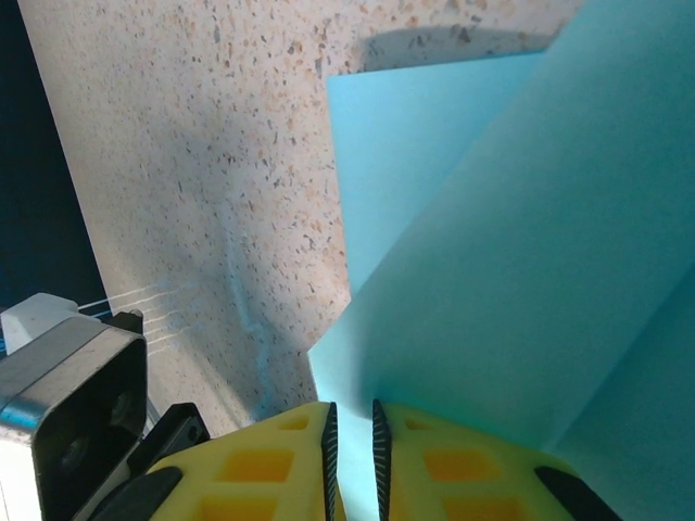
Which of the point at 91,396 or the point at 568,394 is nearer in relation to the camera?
the point at 568,394

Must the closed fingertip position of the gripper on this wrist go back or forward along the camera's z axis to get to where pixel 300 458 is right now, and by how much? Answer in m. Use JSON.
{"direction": "back", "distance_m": 0.027}

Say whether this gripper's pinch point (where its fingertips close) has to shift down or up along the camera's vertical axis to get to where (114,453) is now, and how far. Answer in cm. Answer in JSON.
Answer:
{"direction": "down", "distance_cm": 2.3}

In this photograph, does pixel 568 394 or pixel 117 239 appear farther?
pixel 117 239

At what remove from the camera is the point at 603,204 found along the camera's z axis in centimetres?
5.5

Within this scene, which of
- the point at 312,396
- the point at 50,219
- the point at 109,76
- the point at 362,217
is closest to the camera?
the point at 362,217

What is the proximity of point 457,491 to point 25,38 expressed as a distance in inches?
23.96

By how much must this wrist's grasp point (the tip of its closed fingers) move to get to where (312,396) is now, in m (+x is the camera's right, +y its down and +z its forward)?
(-0.015, 0.013, 0.061)

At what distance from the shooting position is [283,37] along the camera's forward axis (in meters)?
0.106

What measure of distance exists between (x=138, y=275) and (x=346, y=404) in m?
0.302

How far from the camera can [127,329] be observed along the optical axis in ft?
0.422

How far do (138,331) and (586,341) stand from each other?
126 millimetres

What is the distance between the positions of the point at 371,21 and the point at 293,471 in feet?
0.269

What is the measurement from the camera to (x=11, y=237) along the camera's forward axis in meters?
0.512

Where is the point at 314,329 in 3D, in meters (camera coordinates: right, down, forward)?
(-0.011, 0.021, 0.138)

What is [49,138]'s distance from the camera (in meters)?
0.499

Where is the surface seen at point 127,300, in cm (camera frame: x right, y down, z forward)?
(-22.9, 3.6, 43.6)

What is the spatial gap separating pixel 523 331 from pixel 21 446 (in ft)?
0.349

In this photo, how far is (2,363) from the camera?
10.5 cm

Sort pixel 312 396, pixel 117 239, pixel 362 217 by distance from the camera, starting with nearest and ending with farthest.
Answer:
pixel 362 217 → pixel 312 396 → pixel 117 239

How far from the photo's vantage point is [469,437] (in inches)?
2.81

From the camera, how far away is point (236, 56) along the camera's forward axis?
0.417ft

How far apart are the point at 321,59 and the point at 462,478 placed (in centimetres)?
9.1

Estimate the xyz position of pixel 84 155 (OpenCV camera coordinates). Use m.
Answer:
(-0.247, -0.102, 0.392)

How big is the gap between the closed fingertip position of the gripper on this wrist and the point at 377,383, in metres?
0.010

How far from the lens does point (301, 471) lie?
0.062 meters

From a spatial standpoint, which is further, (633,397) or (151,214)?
(151,214)
